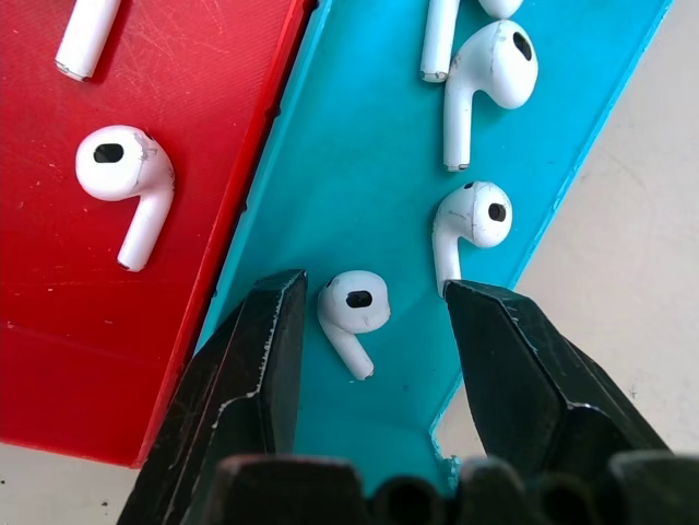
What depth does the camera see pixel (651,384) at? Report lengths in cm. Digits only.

14.8

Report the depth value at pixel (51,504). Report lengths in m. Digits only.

0.105

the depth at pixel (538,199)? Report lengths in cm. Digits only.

11.9

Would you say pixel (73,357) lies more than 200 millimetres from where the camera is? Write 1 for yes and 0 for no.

0

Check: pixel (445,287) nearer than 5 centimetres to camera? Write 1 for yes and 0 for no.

0

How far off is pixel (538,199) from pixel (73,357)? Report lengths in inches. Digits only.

4.9

